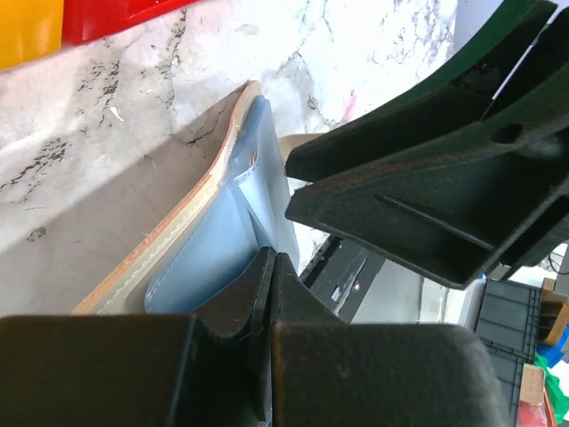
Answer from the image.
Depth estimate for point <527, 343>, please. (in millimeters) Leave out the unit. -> 2277
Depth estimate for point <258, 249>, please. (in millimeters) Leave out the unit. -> 152
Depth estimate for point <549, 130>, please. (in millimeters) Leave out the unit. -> 102
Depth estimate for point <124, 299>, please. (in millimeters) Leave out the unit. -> 120
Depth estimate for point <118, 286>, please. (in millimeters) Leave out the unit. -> 118
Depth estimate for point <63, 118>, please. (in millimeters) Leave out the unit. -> 115
